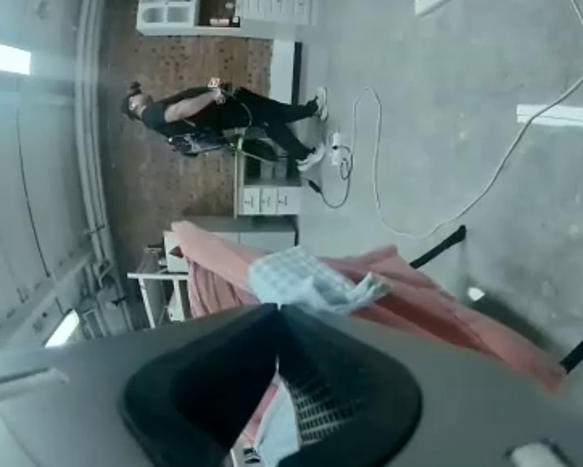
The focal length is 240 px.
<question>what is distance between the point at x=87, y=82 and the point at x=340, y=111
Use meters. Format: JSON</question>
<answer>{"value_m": 2.79}</answer>
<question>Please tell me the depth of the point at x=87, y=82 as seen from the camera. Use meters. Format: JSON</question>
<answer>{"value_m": 1.87}</answer>
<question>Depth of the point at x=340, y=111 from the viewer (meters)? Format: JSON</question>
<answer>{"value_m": 1.49}</answer>
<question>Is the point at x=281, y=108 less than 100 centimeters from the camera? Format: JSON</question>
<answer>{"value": false}</answer>
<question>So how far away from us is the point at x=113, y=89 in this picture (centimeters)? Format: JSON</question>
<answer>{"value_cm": 217}</answer>
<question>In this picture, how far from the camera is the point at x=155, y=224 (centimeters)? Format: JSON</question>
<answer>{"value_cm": 301}</answer>
